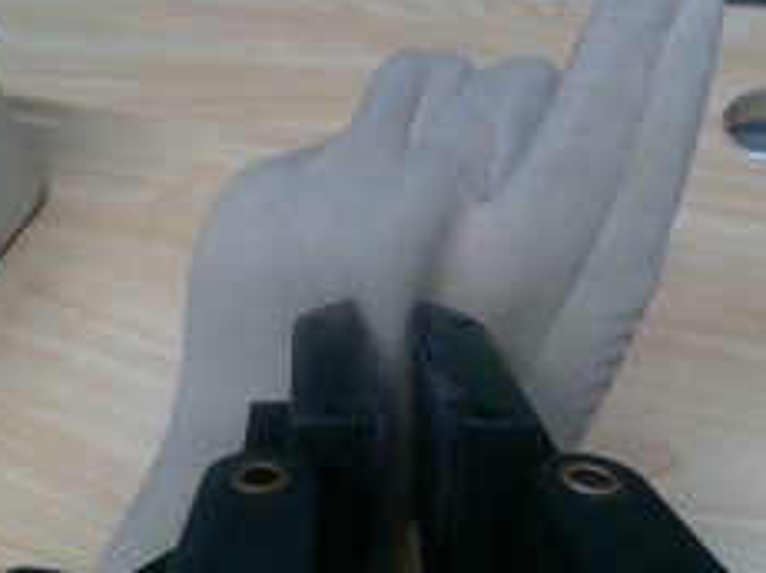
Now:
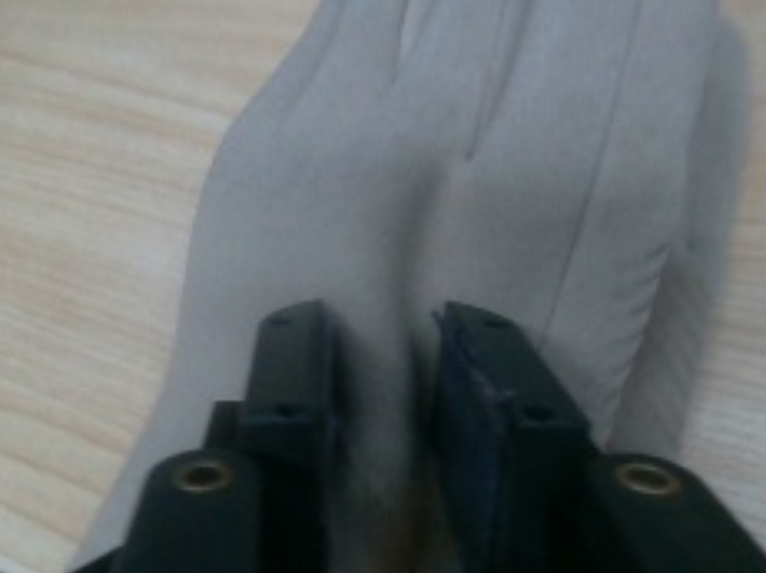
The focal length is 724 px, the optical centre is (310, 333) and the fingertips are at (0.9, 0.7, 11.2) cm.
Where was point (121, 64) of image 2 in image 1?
[154, 321]
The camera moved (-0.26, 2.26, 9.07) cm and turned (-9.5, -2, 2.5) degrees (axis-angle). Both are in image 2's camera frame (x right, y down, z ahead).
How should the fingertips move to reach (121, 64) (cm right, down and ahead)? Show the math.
Match in image 1: (154, 321)
Lens distortion: small
Corrected for the turn = (154, 321) rotated by (9.5, 2, -2.5) degrees = (175, 206)
Disparity in y = 206 - 64 = 142 px
Pixels from centre = 206 - 333 = -127 px
Depth = (focal length · move down - pixels from centre · move ahead) / disparity = (724 · 2.26 - (-127) · 9.07) / 142 = (1636.24 - (-1151.89)) / 142 = 2788.13 / 142 = 19.6 cm
Right of the camera = (x - centre x) · depth / focal length = (121 - 310) · 19.6 / 724 = -5.1 cm
Down from the camera = (y - centre y) · depth / focal length = (64 - 333) · 19.6 / 724 = -7.3 cm
Offset = (right, down, depth) - fingertips = (-5.1, -7.3, 19.6) - (0.9, 0.7, 11.2) = (-6.0, -8.0, 8.4) cm
Is that point where the fingertips would close? no
